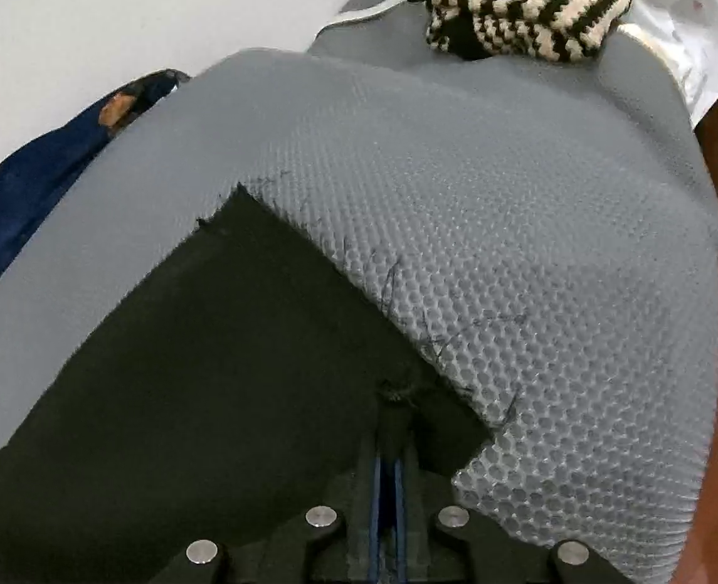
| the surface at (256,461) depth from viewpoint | 4.4 in. |
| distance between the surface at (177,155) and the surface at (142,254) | 4.3 in. |
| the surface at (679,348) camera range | 3.3 in. |
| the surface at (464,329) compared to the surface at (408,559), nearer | The surface at (408,559). |
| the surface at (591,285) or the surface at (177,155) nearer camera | The surface at (591,285). |
